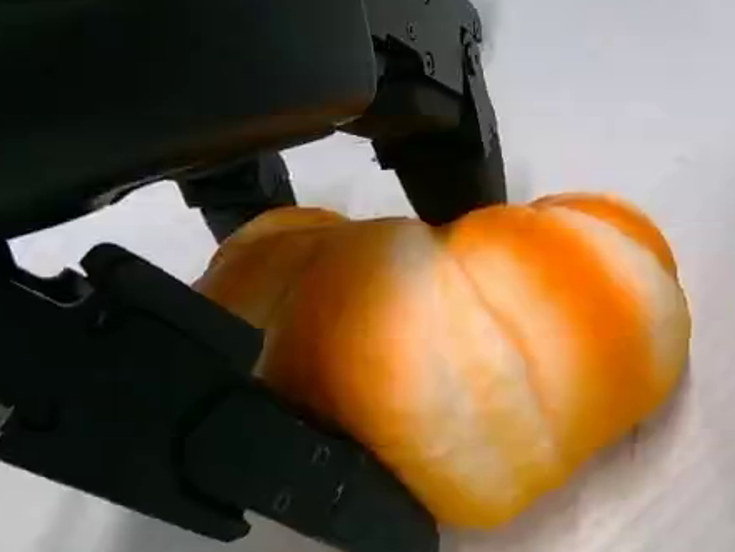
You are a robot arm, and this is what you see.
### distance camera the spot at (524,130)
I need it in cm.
21.1cm

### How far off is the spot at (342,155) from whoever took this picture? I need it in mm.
235mm

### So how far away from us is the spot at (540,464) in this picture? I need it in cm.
11.1cm

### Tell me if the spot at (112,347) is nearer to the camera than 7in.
yep

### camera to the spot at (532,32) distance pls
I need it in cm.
24.9cm

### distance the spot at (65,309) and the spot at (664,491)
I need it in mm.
110mm

